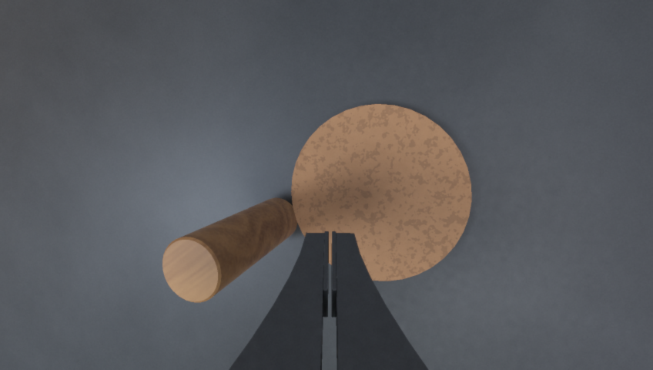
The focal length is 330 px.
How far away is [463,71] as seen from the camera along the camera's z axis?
0.158 meters

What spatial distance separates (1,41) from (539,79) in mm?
345

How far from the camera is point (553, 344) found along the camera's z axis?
16.5cm

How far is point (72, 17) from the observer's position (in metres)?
0.215

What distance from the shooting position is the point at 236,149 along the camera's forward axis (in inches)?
7.74

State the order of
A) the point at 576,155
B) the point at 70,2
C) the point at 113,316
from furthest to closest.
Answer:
the point at 113,316, the point at 70,2, the point at 576,155

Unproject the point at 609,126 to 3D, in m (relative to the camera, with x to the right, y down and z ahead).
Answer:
(0.126, -0.026, 0.145)

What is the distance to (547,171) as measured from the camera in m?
0.154

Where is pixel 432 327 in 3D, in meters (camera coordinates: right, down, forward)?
(0.058, 0.078, 0.180)

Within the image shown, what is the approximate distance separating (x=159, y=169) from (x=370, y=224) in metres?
0.141

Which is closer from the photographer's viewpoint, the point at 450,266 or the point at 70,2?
the point at 450,266

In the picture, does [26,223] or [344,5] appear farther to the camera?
[26,223]

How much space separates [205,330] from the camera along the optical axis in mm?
223

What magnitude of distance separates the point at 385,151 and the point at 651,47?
0.118 metres

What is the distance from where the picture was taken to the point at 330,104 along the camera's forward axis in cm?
17.7

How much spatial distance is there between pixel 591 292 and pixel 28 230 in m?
0.373

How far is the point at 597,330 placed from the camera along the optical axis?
15.9cm

